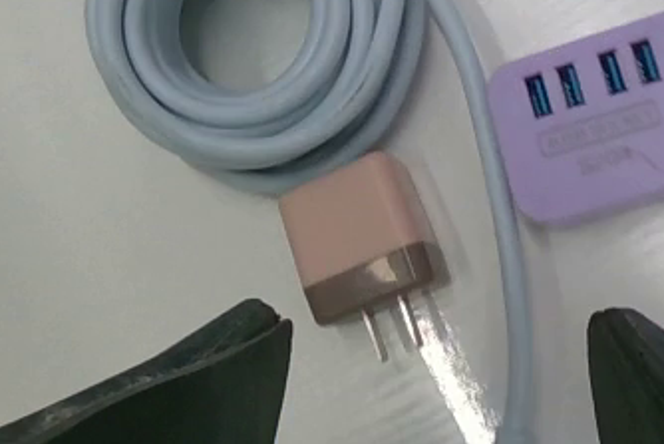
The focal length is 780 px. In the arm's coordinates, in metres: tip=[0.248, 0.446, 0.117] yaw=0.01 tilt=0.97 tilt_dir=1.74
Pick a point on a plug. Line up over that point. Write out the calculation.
Plug: at (358, 229)
Where the gripper would land: (507, 304)
Error right in the picture ≈ -0.042 m
Error up in the picture ≈ 0.021 m
Picture right, in the arm's axes = (cos(yaw), sin(yaw)) = (cos(0.01), sin(0.01)) = (1.000, 0.010)
Picture up, in the arm's axes = (-sin(yaw), cos(yaw)) = (-0.010, 1.000)
Move = error right * picture right + error up * picture up = -0.042 * (1.000, 0.010) + 0.021 * (-0.010, 1.000) = (-0.042, 0.021) m
Target = tip + move = (0.248, 0.446) + (-0.042, 0.021) = (0.206, 0.467) m
Distance to move = sqrt((-0.042)^2 + 0.021^2) = 0.047 m
Lined up to begin with (within 0.02 m)? 0.047 >= 0.02, so no
